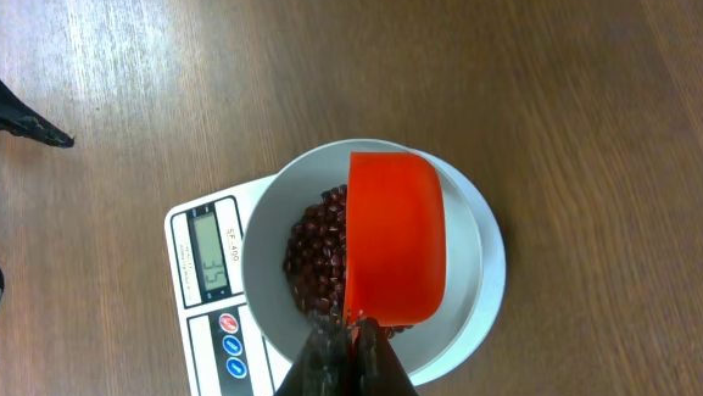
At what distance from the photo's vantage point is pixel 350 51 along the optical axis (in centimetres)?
30.8

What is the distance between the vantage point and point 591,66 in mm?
281

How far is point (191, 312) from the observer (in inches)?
10.82

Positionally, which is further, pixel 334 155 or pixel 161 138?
pixel 161 138

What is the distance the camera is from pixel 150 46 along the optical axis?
33.5 cm

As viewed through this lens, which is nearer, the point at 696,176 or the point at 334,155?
the point at 334,155

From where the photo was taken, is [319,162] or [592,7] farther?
[592,7]

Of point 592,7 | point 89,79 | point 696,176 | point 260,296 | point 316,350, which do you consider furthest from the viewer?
point 89,79

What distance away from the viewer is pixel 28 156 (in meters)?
0.334

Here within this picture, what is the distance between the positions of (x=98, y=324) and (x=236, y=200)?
14.9 cm

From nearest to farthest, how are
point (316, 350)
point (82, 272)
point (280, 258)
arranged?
point (316, 350) < point (280, 258) < point (82, 272)

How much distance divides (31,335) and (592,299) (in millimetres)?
411

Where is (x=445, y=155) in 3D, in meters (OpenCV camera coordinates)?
(0.068, -0.031, 0.285)

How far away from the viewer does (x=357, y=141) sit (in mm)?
206

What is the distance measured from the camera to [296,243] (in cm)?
24.0

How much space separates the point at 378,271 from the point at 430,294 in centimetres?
1.7

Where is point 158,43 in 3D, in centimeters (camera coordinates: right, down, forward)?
(-16.4, -13.2, 33.4)

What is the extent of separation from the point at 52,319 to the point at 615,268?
41.1cm

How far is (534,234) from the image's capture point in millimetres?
268

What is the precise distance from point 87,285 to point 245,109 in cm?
18.4

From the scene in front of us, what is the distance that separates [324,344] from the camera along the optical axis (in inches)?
3.02

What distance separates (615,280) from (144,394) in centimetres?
33.6

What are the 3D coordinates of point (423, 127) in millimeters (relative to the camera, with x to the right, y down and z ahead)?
(53, -52, 290)
